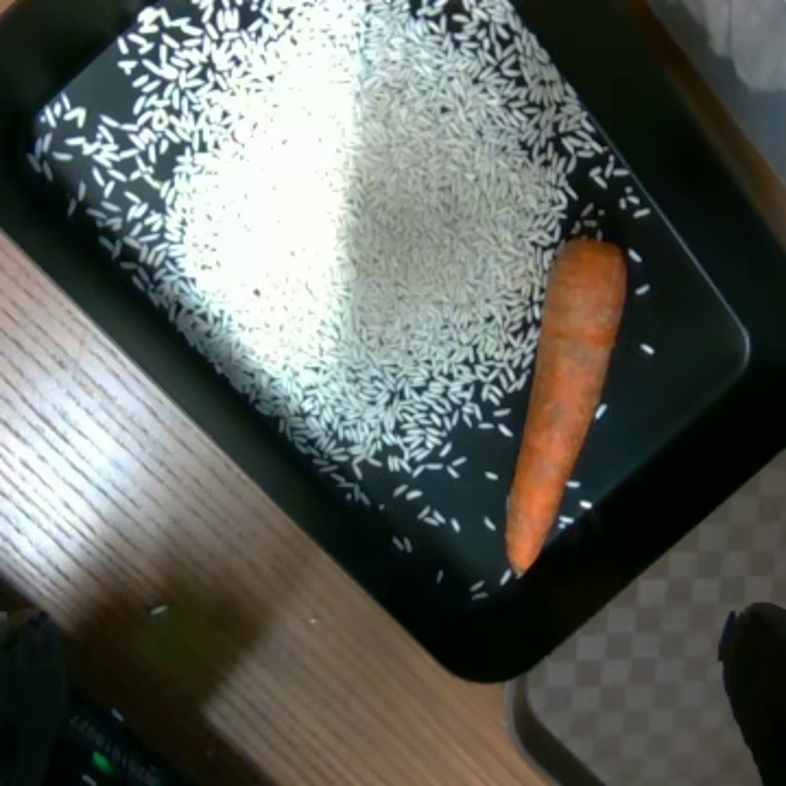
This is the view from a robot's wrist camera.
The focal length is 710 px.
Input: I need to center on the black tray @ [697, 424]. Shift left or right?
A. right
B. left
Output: A.
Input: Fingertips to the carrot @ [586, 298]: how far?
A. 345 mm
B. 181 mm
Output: B.
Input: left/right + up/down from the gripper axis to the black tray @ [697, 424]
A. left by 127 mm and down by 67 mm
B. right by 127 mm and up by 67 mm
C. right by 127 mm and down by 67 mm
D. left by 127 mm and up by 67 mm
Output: C.
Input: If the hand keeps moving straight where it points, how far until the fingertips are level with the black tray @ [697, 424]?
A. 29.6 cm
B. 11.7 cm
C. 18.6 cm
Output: C.
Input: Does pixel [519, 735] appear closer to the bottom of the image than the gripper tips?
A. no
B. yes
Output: B.
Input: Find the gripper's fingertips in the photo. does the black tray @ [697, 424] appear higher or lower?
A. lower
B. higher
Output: B.
